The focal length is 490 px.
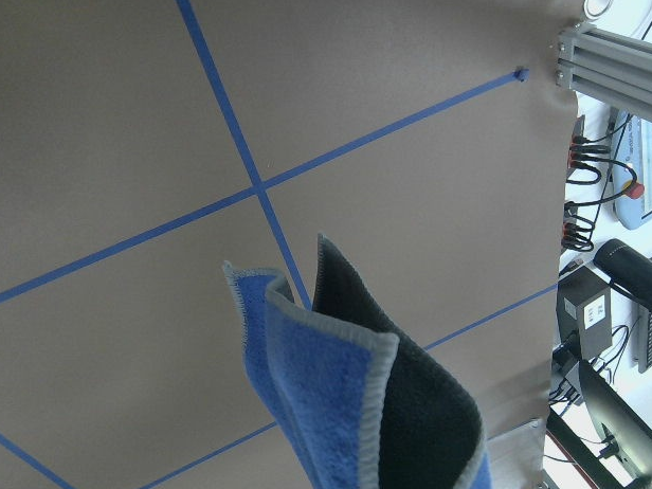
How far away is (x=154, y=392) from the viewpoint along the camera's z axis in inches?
24.67

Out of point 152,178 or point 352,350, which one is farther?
point 152,178

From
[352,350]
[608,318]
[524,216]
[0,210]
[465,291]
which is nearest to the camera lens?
[352,350]

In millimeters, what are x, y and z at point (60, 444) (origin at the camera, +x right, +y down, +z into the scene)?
(-334, 252, 618)

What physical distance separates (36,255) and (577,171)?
0.773 meters

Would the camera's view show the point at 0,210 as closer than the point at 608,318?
Yes

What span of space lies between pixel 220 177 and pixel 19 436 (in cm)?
40.6

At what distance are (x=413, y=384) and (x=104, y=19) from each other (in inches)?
15.31

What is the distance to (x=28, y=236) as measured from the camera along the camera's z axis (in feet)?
1.508

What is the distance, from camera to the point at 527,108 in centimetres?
59.3

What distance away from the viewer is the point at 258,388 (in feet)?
0.600

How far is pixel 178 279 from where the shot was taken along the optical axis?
0.547 meters

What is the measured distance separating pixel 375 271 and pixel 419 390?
524 mm

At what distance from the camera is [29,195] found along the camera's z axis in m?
0.440

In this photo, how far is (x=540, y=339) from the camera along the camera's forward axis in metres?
0.907

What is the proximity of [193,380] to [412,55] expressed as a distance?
47.3cm

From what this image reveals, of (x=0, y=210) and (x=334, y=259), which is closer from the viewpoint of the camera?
(x=334, y=259)

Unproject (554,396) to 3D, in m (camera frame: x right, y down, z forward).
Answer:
(0.548, 0.365, 1.181)

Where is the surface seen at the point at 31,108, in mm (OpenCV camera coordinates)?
(-242, -112, 403)

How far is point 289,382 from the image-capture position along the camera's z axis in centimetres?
13.9

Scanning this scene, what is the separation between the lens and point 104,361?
1.873 ft

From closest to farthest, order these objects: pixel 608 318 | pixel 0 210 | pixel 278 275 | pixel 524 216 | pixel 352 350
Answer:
pixel 352 350 → pixel 278 275 → pixel 0 210 → pixel 524 216 → pixel 608 318

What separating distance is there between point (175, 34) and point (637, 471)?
114.4cm
